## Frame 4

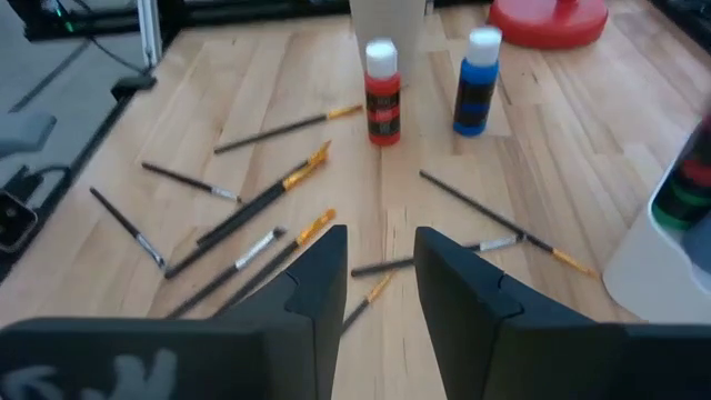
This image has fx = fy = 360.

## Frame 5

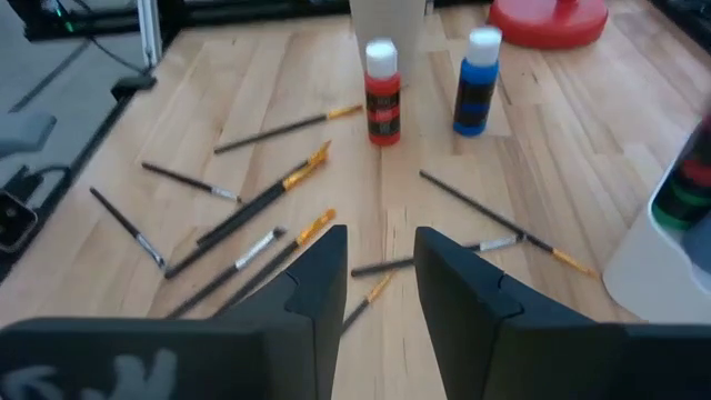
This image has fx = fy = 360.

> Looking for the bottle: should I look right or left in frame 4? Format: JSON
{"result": "right"}
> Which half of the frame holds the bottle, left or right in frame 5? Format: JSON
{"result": "right"}
